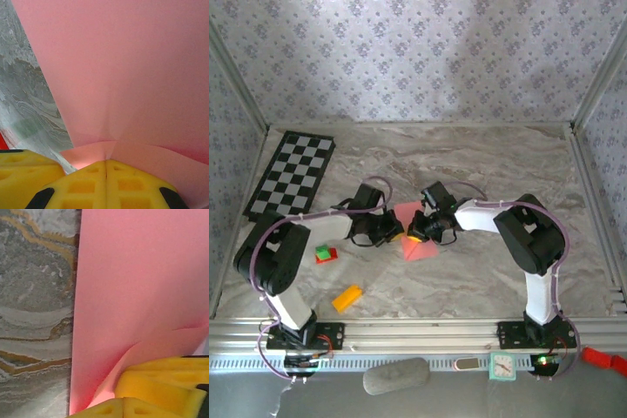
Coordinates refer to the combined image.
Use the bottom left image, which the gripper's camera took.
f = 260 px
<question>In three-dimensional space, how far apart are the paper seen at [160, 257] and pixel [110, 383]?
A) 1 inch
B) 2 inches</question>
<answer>B)</answer>
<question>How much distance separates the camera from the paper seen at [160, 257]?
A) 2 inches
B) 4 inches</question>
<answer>B)</answer>
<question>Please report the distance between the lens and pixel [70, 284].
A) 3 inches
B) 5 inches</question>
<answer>A)</answer>
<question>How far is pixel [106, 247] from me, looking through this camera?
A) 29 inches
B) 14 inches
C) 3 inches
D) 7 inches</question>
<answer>C)</answer>
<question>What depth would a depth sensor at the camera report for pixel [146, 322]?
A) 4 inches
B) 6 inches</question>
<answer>A)</answer>
